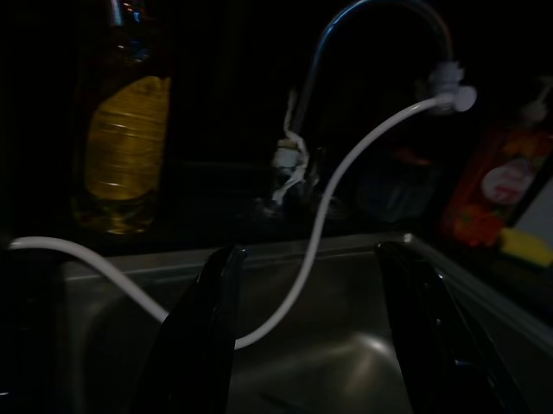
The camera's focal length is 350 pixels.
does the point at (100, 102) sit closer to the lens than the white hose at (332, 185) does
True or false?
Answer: true
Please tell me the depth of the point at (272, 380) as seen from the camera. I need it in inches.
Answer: 18.8 inches
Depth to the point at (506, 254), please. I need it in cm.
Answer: 56.6 centimeters
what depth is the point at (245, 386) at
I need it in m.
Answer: 0.457 meters
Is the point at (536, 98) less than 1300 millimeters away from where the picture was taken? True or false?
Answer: true
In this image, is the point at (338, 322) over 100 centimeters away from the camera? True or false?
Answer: false
